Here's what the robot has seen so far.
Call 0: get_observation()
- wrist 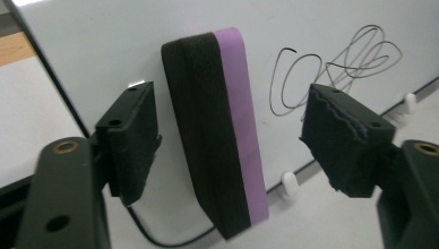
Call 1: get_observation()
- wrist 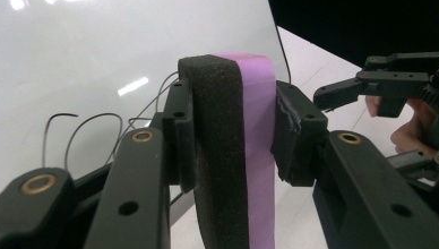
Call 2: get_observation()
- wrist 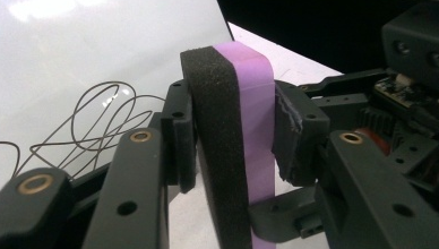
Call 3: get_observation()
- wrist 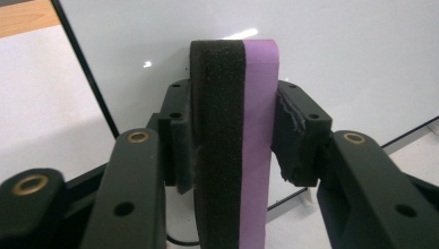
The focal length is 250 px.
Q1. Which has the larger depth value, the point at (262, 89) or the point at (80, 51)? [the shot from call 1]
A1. The point at (80, 51).

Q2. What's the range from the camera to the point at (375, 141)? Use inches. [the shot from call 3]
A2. 3.1 inches.

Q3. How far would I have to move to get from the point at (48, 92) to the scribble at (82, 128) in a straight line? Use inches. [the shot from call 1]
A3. 1.1 inches.

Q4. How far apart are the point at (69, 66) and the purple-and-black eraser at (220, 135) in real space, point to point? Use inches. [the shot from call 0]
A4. 3.3 inches.

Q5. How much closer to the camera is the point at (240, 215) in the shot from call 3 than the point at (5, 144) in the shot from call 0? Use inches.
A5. 4.8 inches.

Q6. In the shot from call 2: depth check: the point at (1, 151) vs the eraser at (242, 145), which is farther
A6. The point at (1, 151).

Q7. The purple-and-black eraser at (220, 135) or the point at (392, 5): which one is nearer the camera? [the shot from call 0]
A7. The purple-and-black eraser at (220, 135).

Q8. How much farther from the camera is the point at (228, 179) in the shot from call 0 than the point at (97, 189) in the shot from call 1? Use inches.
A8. 2.2 inches.

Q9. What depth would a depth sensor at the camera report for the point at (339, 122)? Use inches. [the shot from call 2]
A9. 6.1 inches.

